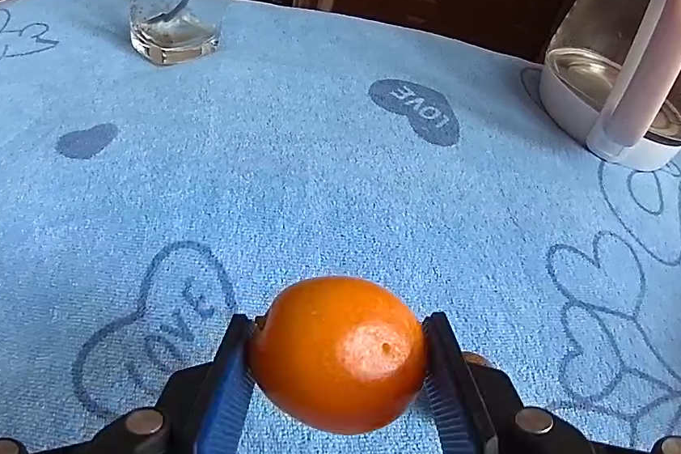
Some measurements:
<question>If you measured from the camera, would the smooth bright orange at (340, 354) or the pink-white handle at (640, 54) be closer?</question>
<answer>smooth bright orange</answer>
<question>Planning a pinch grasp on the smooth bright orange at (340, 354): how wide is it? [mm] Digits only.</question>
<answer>38</answer>
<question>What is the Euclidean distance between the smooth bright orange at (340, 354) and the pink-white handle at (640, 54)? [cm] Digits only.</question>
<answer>29.5</answer>
